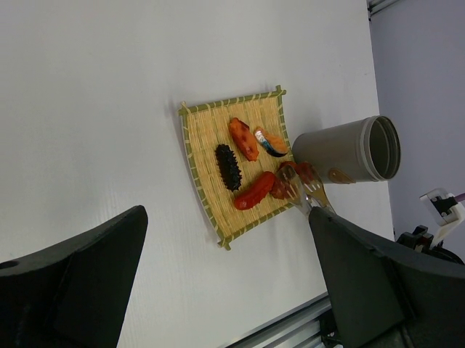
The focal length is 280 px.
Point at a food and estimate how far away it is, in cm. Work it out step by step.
Location: (241, 134)
Edges: (233, 119), (255, 160)
Apparent span = √((255 − 233)² + (160 − 119)²) = 47 px
Actual span ≈ 7.6 cm
Distance from the camera = focal length × actual span / apparent span = 280 × 7.6 / 47 = 45.3 cm
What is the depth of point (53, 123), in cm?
32.1
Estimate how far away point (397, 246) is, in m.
0.089
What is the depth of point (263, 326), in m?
0.484
